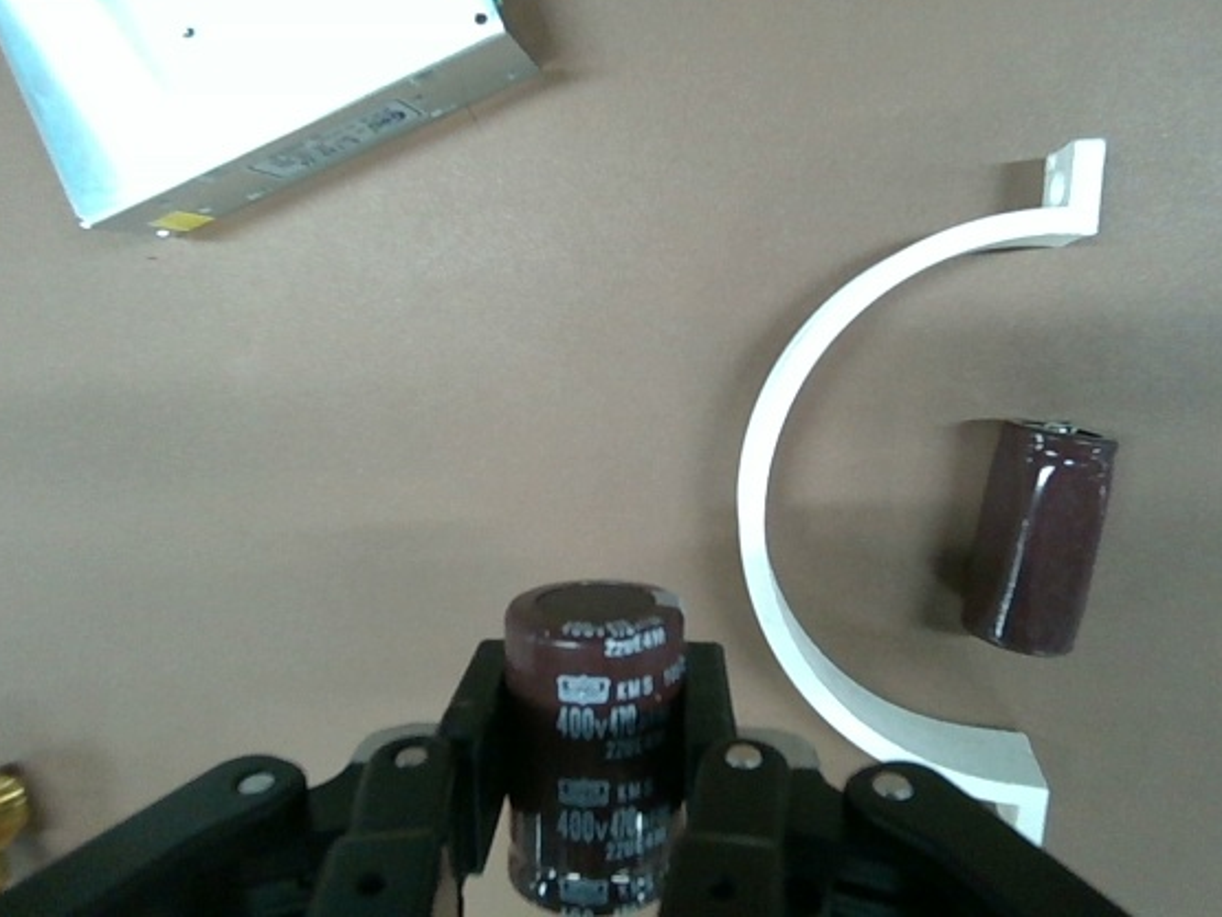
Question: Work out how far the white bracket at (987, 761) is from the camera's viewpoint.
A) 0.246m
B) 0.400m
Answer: A)

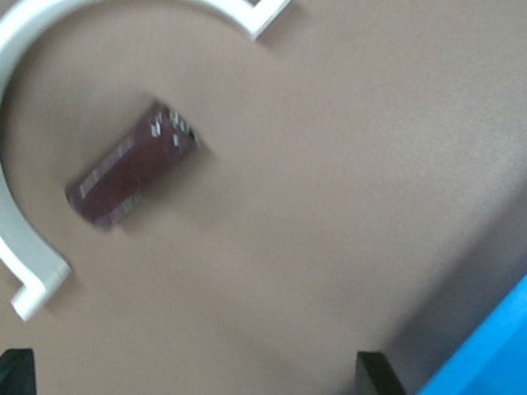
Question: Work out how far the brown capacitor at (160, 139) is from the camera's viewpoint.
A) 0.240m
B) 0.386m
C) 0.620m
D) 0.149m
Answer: A)

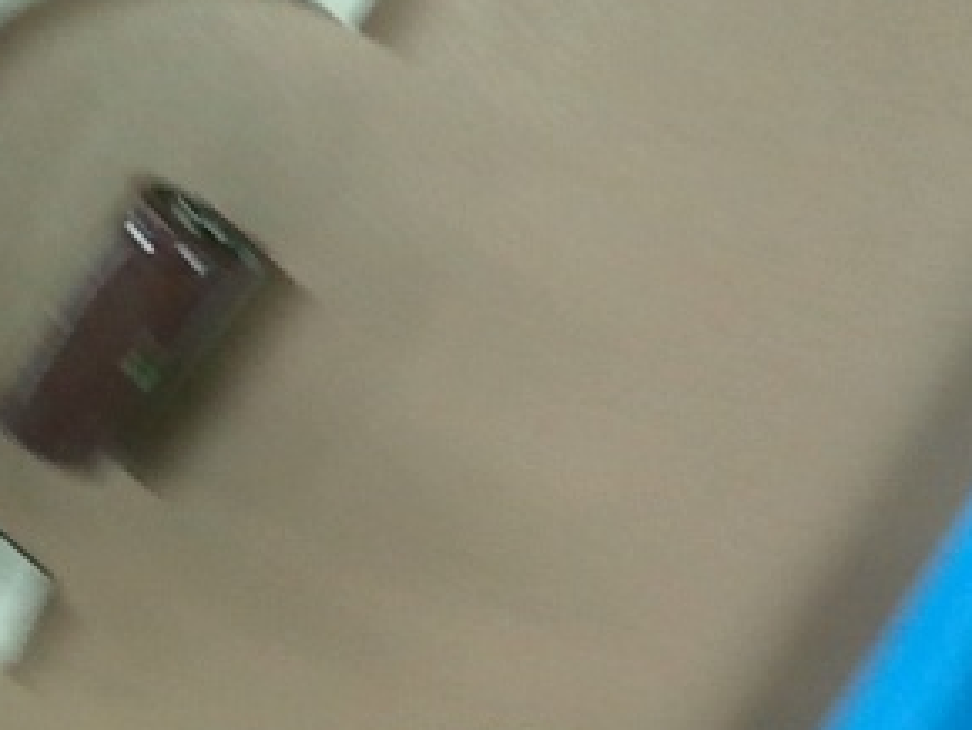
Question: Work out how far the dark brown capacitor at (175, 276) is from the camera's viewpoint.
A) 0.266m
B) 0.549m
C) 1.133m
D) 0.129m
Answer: A)

